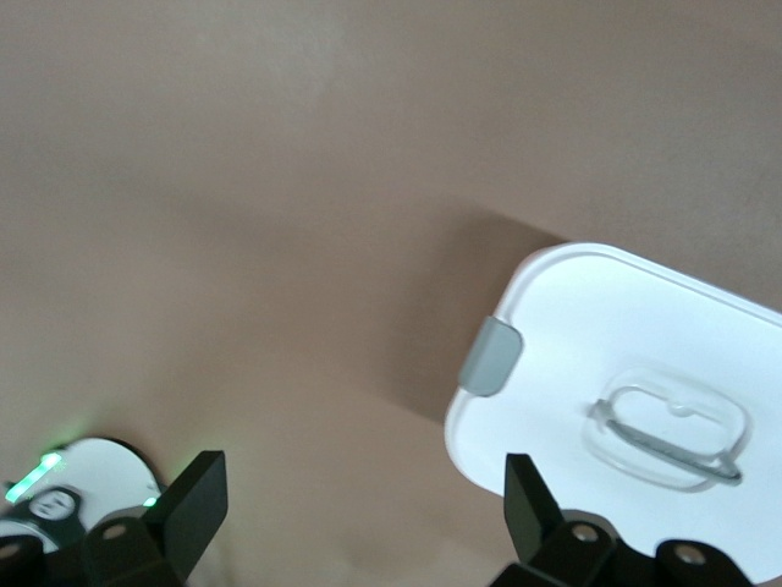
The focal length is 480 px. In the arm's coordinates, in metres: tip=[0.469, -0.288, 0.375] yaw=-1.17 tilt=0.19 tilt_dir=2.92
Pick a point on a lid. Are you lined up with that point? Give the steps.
Lid: at (617, 369)
Going straight down, the gripper lands at: (424, 270)
Offset right in the picture ~ 0.163 m
Offset up in the picture ~ -0.051 m
Picture right, in the arm's axes = (cos(yaw), sin(yaw)) = (cos(-1.17), sin(-1.17)) = (0.390, -0.921)
Picture up, in the arm's axes = (-sin(yaw), cos(yaw)) = (0.921, 0.390)
Move = offset right * picture right + offset up * picture up = 0.163 * (0.390, -0.921) + (-0.051) * (0.921, 0.390) = (0.017, -0.170) m
Target = tip + move = (0.469, -0.288) + (0.017, -0.170) = (0.486, -0.458) m
Distance to move = sqrt(0.017**2 + (-0.170)**2) = 0.171 m
Lined up (within 0.02 m)? 0.171 >= 0.02, so no
